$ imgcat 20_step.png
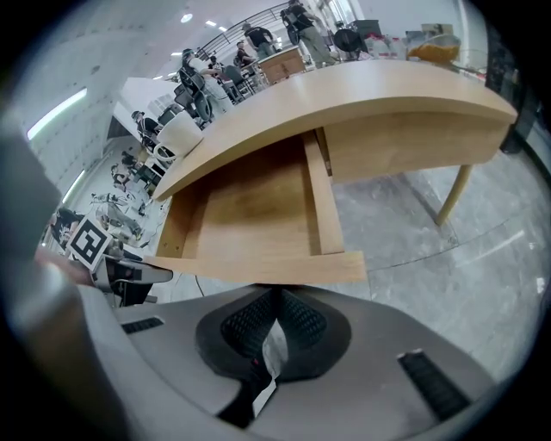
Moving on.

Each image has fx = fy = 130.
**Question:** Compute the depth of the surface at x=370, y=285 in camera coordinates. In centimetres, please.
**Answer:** 33.6 cm

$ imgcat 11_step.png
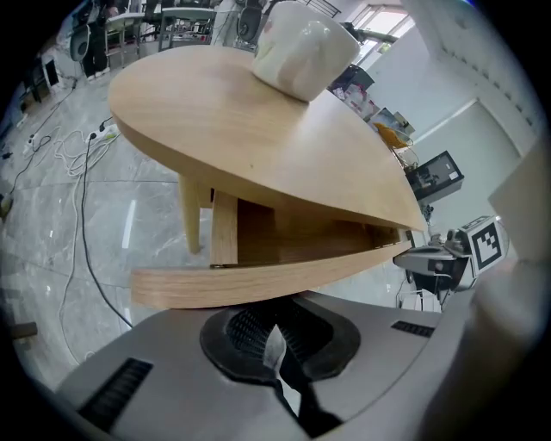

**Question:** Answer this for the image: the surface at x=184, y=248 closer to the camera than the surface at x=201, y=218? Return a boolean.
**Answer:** true

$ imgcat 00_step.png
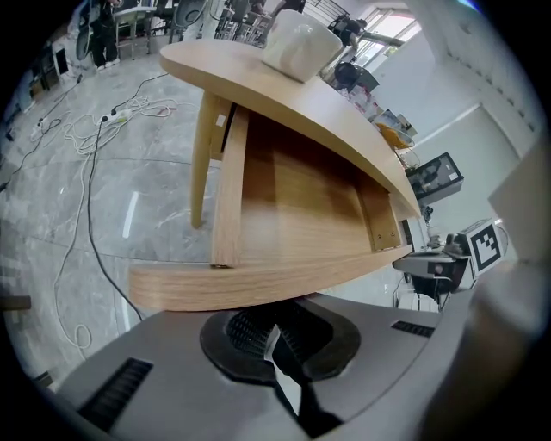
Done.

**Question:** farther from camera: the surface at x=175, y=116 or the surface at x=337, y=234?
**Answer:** the surface at x=175, y=116

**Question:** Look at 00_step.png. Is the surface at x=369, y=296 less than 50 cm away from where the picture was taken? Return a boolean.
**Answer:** false

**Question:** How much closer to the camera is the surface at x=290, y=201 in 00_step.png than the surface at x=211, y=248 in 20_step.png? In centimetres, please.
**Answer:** 3.9 cm

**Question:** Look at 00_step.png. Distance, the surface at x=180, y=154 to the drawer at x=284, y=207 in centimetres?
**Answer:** 61.4 cm

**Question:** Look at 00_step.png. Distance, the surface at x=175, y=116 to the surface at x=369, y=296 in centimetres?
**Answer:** 174.6 cm

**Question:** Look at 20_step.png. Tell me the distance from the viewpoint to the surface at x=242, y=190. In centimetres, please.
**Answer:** 26.3 cm

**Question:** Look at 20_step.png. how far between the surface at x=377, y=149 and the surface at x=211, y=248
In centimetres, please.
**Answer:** 31.1 cm

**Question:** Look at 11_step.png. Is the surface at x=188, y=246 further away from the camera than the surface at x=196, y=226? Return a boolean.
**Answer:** true

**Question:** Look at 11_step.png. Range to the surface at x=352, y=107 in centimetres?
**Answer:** 183.4 cm

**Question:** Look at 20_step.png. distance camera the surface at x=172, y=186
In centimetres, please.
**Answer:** 18.7 cm

